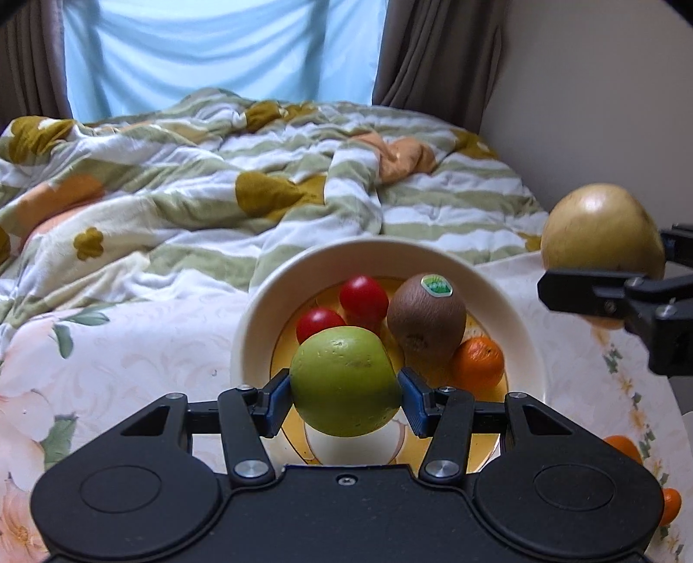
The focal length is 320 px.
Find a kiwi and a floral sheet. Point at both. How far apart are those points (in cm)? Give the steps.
Kiwi: pixel (426, 318), depth ≈ 18.2 cm
Floral sheet: pixel (130, 347), depth ≈ 18.5 cm
Offset in the image plane ≈ 19.6 cm
Depth offset = 18.5 - 18.2 = 0.3 cm
Distance = sqrt(offset in the image plane^2 + depth offset^2) = sqrt(19.6^2 + 0.3^2) = 19.6 cm
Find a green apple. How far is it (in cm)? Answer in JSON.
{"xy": [344, 380], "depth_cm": 11.6}
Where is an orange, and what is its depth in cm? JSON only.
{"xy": [478, 363], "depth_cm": 17.8}
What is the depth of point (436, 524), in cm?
4.6
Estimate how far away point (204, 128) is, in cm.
69.4
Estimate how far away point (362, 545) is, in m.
0.042
